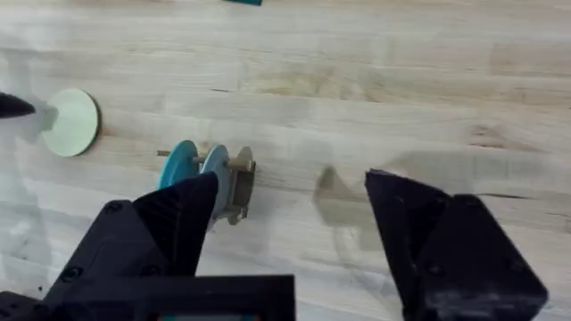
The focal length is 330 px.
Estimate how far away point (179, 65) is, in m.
0.515
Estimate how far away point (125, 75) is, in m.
0.538
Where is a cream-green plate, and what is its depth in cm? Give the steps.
Pixel: (72, 116)
Endpoints: (65, 156), (76, 89)
Size in pixels = √((76 - 65)² + (156 - 89)²) = 68 px
True size ≈ 11.8 cm
Depth = focal length · true size / size in pixels = 330 · 11.8 / 68 = 57.3 cm
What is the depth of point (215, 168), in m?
0.390
